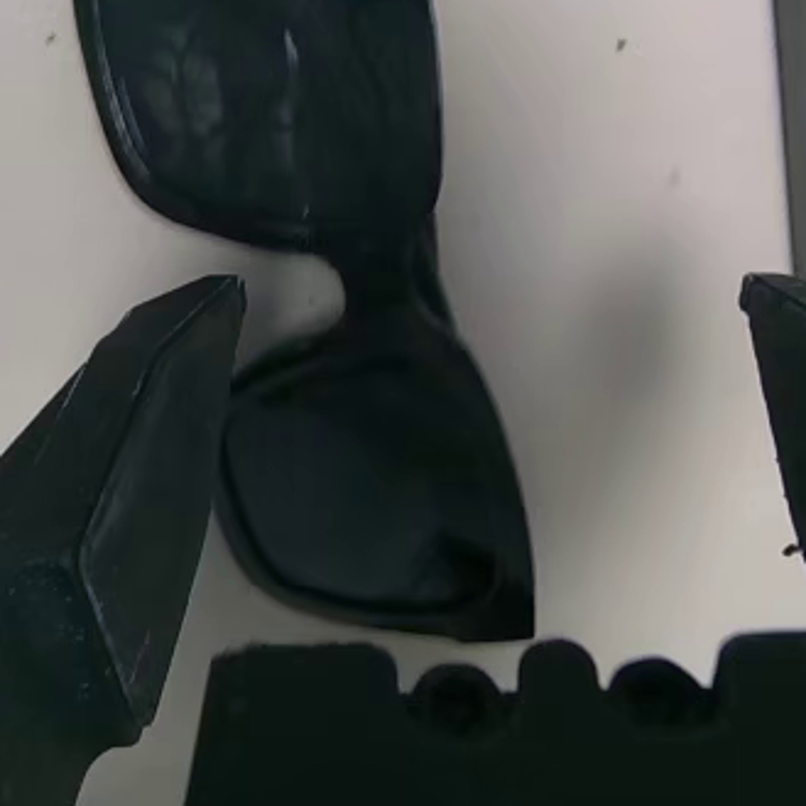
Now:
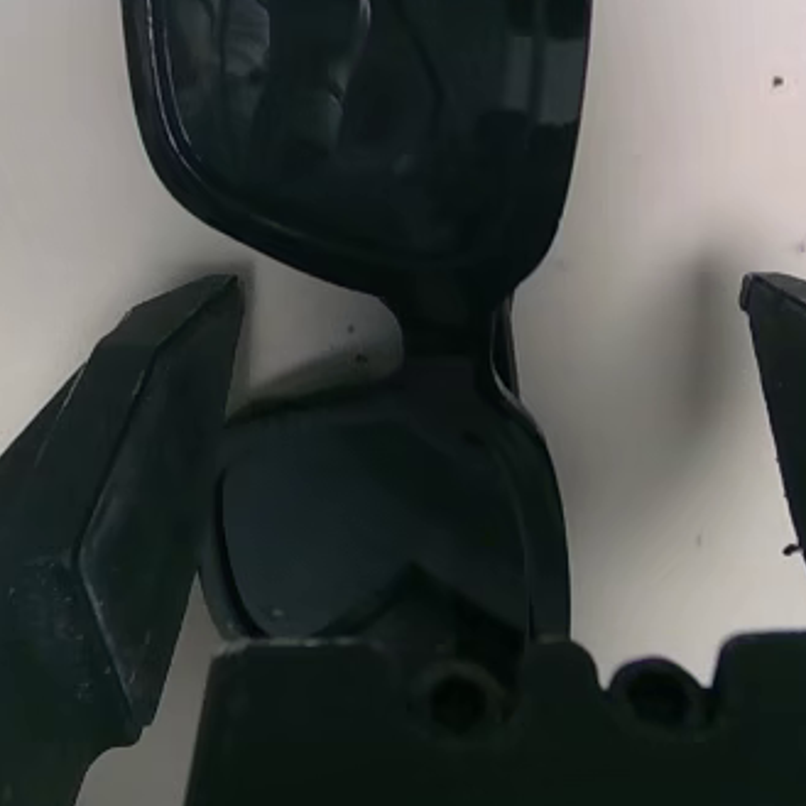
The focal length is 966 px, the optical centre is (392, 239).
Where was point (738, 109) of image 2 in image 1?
[605, 72]
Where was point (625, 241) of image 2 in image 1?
[534, 198]
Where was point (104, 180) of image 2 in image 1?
[91, 211]
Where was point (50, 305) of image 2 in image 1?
[62, 323]
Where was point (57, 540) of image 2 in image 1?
on the gripper
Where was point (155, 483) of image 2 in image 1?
on the gripper
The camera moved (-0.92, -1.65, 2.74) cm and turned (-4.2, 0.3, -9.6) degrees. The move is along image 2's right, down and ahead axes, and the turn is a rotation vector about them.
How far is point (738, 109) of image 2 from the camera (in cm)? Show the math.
In image 1: (605, 72)
Lens distortion: small
With the camera's turn undone = (605, 72) rotated by (4.2, -0.3, 9.6) degrees = (634, 37)
Disparity in x = 634 - 738 = -104 px
Pixels from centre = 634 - 392 = 242 px
Depth = (focal length × move right - pixels from centre × move ahead) / disparity = (966 × (-0.92) - 242 × 2.74) / (-104) = (-888.72 - 663.08) / (-104) = -1551.8 / (-104) = 14.9 cm
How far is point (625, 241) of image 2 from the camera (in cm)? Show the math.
In image 1: (534, 198)
Lens distortion: small
With the camera's turn undone = (534, 198) rotated by (4.2, -0.3, 9.6) degrees = (540, 151)
Disparity in y = 151 - 241 = -90 px
Pixels from centre = 151 - 239 = -88 px
Depth = (focal length × move down - pixels from centre × move ahead) / disparity = (966 × (-1.65) - (-88) × 2.74) / (-90) = (-1593.9 - (-241.12)) / (-90) = -1352.78 / (-90) = 15.0 cm
